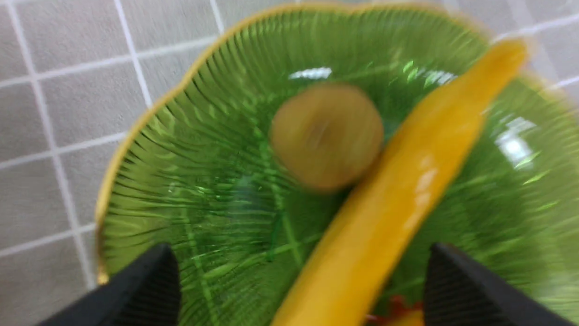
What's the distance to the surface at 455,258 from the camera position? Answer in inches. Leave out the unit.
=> 4.0
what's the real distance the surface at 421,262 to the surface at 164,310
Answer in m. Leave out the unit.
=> 0.185
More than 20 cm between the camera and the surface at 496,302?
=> no
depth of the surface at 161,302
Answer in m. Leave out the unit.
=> 0.103
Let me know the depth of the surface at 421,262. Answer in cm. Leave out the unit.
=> 25.1
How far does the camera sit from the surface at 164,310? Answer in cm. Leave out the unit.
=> 10.4
